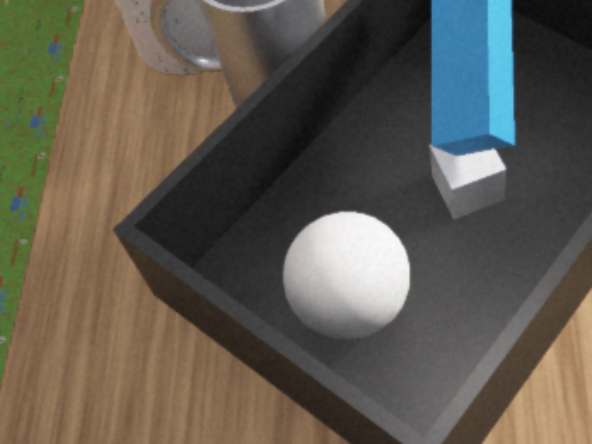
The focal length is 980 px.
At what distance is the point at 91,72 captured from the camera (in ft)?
2.212

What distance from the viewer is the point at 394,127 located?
0.607 meters

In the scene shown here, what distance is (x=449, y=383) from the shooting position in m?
0.518

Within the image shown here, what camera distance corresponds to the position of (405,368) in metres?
0.526

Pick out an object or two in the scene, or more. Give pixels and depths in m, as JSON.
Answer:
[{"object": "cube", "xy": [468, 180], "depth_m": 0.540}, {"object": "ball", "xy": [347, 275], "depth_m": 0.489}]
